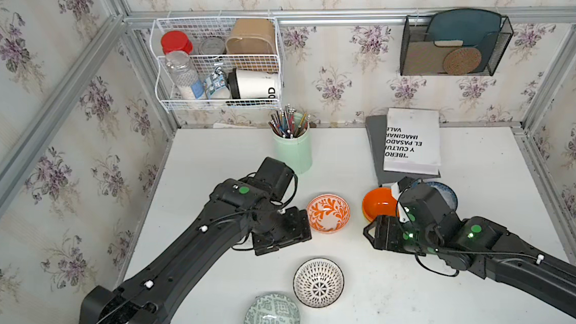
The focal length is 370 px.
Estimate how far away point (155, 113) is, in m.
1.17
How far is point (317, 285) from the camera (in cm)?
87.5
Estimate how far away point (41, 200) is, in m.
0.73
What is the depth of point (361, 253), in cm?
94.7
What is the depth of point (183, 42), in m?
0.93
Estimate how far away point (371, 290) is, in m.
0.88
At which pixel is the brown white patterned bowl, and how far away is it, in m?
(318, 282), 0.877 m
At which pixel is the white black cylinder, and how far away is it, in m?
(243, 84), 0.937 m
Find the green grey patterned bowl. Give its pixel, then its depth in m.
(272, 320), 0.830 m
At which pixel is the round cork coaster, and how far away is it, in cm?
(457, 61), 99.0 cm
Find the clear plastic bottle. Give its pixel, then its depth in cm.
(181, 70), 86.8 cm
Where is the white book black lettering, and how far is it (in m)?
(412, 145), 1.068 m
